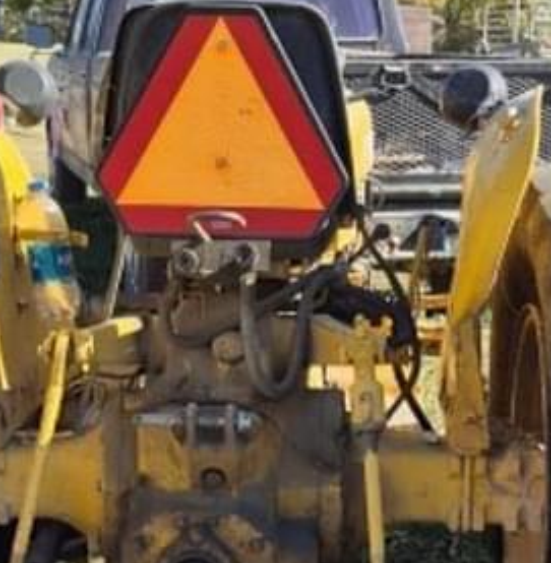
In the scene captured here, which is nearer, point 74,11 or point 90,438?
point 90,438

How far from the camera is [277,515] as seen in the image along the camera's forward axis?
3345mm

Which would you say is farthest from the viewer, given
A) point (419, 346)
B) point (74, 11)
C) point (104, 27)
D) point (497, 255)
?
point (74, 11)

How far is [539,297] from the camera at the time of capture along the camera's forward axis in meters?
3.31

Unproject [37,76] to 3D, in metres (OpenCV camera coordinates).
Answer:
(-0.57, -0.49, 3.78)

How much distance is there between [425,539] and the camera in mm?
5253

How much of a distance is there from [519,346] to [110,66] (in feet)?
4.26

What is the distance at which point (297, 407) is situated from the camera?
3433 millimetres

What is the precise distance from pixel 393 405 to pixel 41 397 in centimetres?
89

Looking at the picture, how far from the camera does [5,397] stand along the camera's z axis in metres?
3.42

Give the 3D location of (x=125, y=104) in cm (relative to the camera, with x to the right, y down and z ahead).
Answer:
(-33, -38, 341)

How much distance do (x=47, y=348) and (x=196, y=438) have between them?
605mm

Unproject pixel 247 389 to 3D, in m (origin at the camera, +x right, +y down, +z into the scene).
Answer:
(-0.06, 0.24, 3.43)

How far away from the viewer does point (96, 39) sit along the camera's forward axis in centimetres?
1070

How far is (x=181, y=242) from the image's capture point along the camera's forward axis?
328cm

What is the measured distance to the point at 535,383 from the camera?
3947 mm

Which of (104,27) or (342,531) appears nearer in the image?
(342,531)

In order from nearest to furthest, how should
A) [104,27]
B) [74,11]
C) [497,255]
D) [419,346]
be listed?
[497,255] < [419,346] < [104,27] < [74,11]

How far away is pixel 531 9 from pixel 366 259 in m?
39.0

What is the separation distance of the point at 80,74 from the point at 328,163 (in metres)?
7.88

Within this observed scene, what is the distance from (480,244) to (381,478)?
60cm

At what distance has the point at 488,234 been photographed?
307cm
